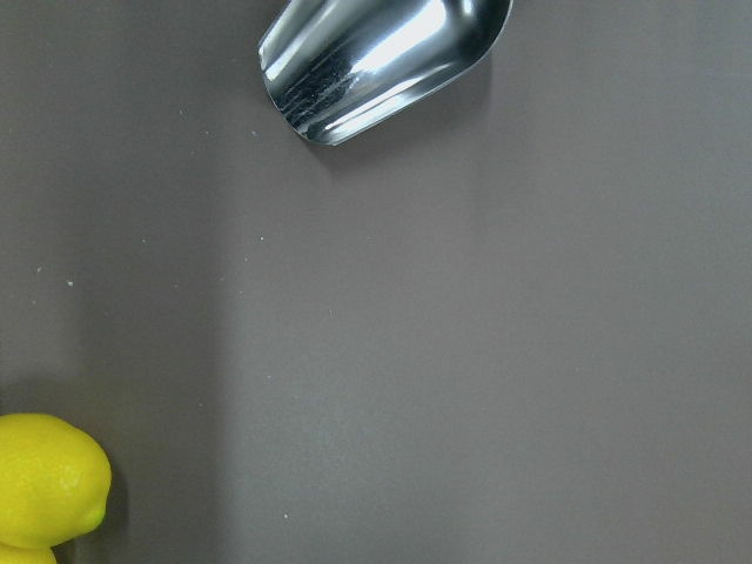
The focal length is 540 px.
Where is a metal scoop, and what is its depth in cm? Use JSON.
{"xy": [346, 64], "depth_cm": 30.3}
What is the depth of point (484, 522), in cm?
36.7
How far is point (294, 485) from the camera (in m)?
0.355
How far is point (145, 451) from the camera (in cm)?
34.6
